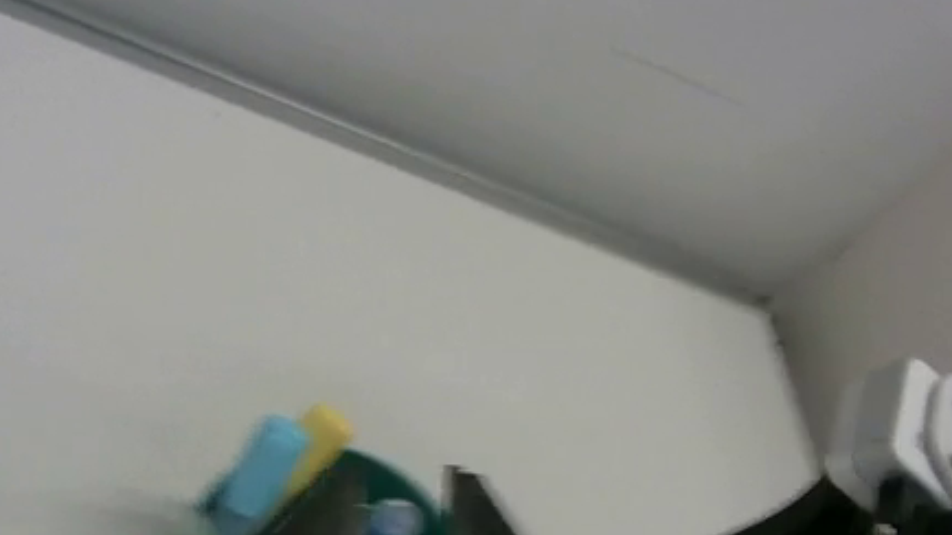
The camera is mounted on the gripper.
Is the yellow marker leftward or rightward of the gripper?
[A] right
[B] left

[B] left

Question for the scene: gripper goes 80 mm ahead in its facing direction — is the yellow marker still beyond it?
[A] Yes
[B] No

[A] Yes

